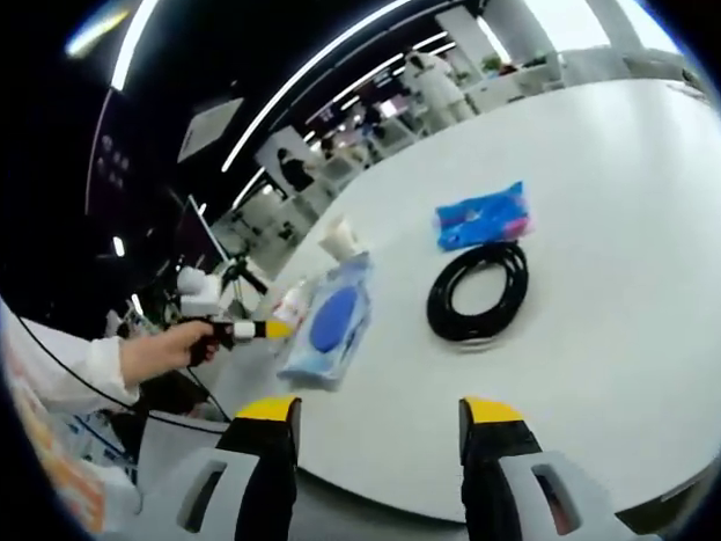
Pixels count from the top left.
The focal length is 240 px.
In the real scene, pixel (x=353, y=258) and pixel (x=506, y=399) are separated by 31 centimeters, point to point.
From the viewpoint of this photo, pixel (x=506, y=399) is 13 centimeters away.
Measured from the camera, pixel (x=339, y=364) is 26 centimeters away.
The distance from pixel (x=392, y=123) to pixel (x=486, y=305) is 274 centimeters.
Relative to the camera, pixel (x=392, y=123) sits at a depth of 236 centimeters.
